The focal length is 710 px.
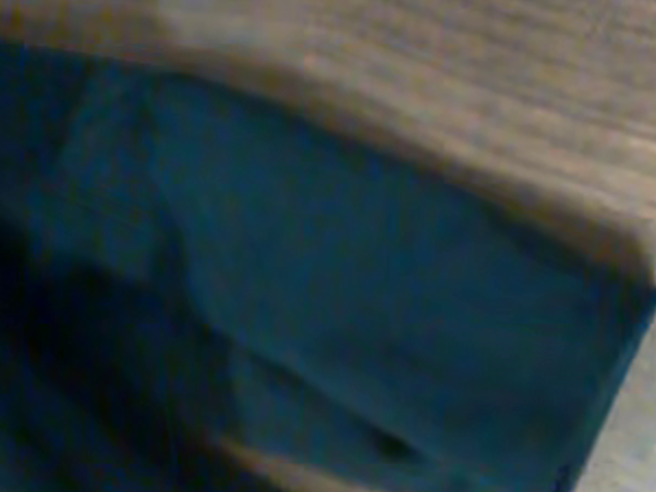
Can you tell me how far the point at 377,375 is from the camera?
17.2 centimetres

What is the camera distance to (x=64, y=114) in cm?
20.7

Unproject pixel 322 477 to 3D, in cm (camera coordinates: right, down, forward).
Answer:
(-0.1, 6.4, 19.5)

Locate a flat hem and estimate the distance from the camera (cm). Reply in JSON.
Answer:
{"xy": [584, 407], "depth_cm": 15.0}

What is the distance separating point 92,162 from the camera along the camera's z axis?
203mm

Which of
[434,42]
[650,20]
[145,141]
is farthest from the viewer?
[145,141]

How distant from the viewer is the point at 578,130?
0.524 ft

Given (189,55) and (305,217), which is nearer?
(305,217)

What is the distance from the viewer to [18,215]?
208 mm

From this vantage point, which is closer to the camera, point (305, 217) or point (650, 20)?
point (650, 20)

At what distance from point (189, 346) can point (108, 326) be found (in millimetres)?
26

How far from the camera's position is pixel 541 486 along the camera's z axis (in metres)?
0.154

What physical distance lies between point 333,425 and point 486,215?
0.068 m

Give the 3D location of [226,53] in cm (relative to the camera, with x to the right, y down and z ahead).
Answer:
(-2.6, -5.1, 20.0)

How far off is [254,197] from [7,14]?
10.4 cm

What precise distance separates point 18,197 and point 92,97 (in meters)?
0.034

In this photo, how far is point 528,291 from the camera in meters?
0.158

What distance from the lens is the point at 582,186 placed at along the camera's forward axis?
160 mm
